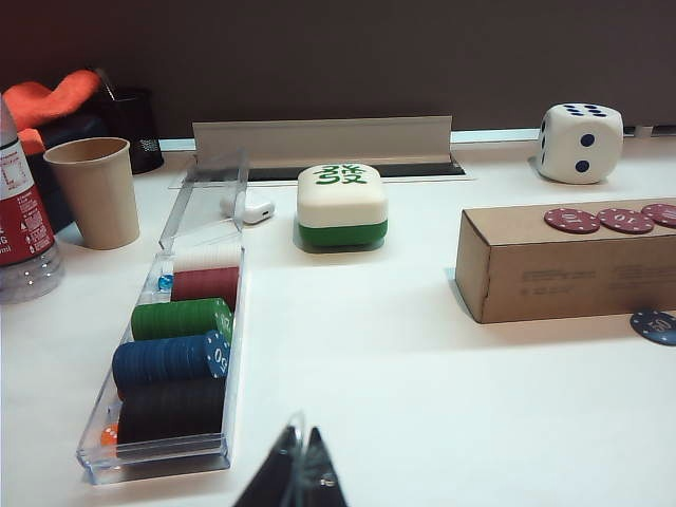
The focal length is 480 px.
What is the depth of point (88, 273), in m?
0.45
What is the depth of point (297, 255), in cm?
46.5
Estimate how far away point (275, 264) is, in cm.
45.2
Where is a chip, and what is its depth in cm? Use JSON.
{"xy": [625, 221], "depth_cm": 35.9}
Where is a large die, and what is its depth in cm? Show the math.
Location: (581, 134)
Edge pixels: (577, 182), (584, 104)
Span in the image = sqrt((584 - 577)**2 + (182 - 104)**2) = 78 px
Physical span ~ 10.0 cm
Distance = focal length * physical span / span in the image = 480 * 10.0 / 78 = 61.5 cm
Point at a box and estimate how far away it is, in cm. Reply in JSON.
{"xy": [522, 269], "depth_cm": 34.7}
